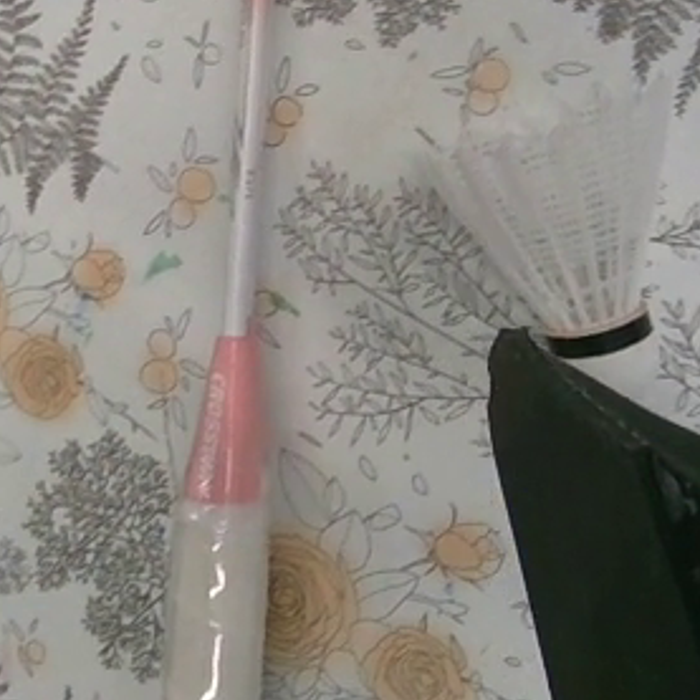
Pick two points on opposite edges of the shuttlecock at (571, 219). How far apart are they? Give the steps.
Actual span ≈ 5.0 cm
Opposite edges: (461, 219), (650, 219)
Span in pixels = 650 - 461 = 189 px
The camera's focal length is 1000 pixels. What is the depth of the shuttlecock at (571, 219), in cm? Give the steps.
Distance = focal length · actual span / span in pixels = 1000 · 5.0 / 189 = 26.5 cm
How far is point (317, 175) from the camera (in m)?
0.30
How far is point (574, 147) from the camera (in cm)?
27.1
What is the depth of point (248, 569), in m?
0.26
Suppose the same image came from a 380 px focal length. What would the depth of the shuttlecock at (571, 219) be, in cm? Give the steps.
Distance = focal length · actual span / span in pixels = 380 · 5.0 / 189 = 10.1 cm
